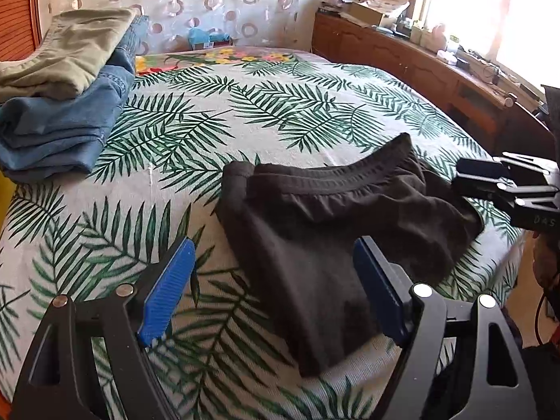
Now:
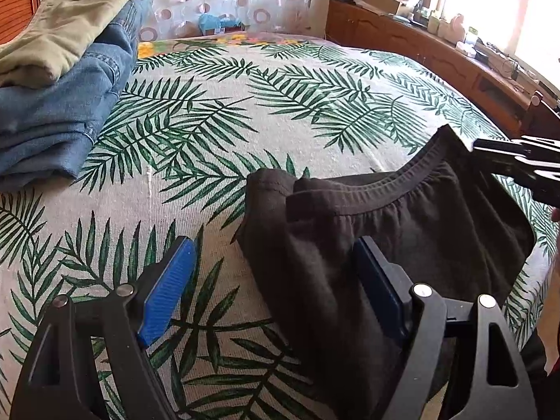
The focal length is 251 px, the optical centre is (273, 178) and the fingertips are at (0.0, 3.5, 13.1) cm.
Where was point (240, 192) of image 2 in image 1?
[218, 180]
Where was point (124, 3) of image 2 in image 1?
[126, 28]
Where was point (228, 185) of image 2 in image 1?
[210, 176]
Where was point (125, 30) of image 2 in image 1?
[128, 53]
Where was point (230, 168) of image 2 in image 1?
[211, 164]
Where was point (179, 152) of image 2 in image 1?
[173, 153]
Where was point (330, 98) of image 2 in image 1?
[297, 109]
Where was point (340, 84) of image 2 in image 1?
[308, 97]
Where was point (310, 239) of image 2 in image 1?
[265, 210]
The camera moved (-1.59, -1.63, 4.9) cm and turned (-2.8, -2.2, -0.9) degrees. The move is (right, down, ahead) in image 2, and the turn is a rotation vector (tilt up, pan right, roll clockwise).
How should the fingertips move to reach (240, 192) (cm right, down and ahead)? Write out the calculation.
In image 1: (218, 180)
Lens distortion: small
Without the rotation = (218, 180) rotated by (2.8, 2.2, 0.9) degrees = (228, 167)
Shift in y = 167 - 192 = -25 px
Pixels from centre = 167 - 178 = -11 px
Depth = (focal length · move down - pixels from centre · move ahead) / shift = (251 · (-1.63) - (-11) · 4.9) / (-25) = (-409.13 - (-53.9)) / (-25) = -355.23 / (-25) = 14.2 cm
Right of the camera = (x - centre x) · depth / focal length = (240 - 273) · 14.2 / 251 = -1.9 cm
Down from the camera = (y - centre y) · depth / focal length = (192 - 178) · 14.2 / 251 = 0.8 cm
Offset = (right, down, depth) - fingertips = (-1.9, 0.8, 14.2) - (0.0, 3.5, 13.1) = (-1.9, -2.7, 1.1) cm
Between the fingers? no
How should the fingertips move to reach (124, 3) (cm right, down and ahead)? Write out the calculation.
In image 1: (126, 28)
Lens distortion: too large to triangulate
Estimated depth ≈ 17.1 cm
Right of the camera ≈ -15.0 cm
Down from the camera ≈ -17.6 cm
Offset = (right, down, depth) - fingertips = (-15.0, -17.6, 17.1) - (0.0, 3.5, 13.1) = (-15.0, -21.1, 4.0) cm
Between the fingers? no
